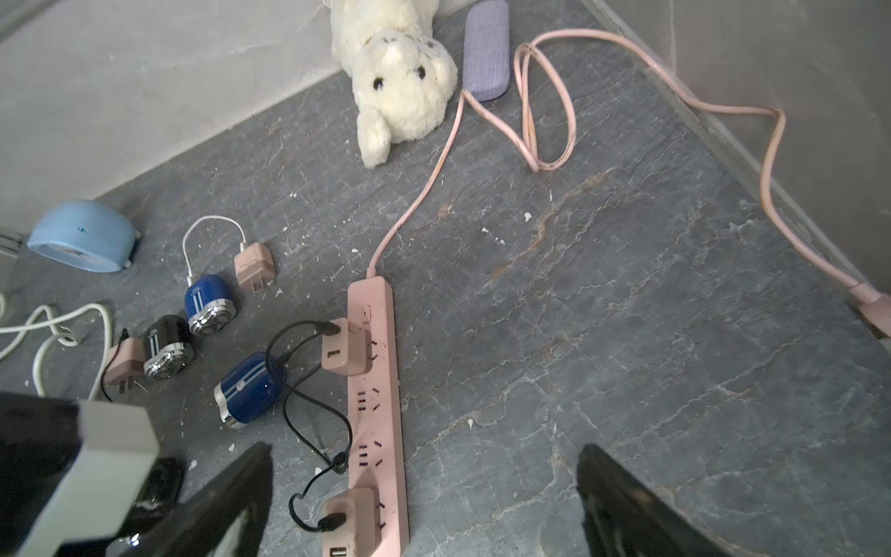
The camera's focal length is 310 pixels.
jaw tip to the pink power strip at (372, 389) distance: 21.0 centimeters
